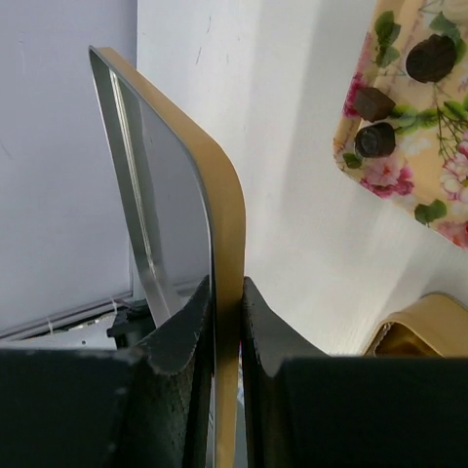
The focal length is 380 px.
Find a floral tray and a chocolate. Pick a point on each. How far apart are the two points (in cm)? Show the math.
Floral tray: at (466, 161), depth ≈ 24.7 cm
Chocolate: at (432, 58), depth ≈ 23.7 cm
Offset in the image plane ≈ 6.9 cm
Depth offset = 24.7 - 23.7 = 1.0 cm
Distance = √(offset in the image plane² + depth offset²) = √(6.9² + 1.0²) = 7.0 cm
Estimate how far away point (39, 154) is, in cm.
66.0
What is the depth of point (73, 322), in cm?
87.9
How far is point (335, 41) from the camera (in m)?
0.31
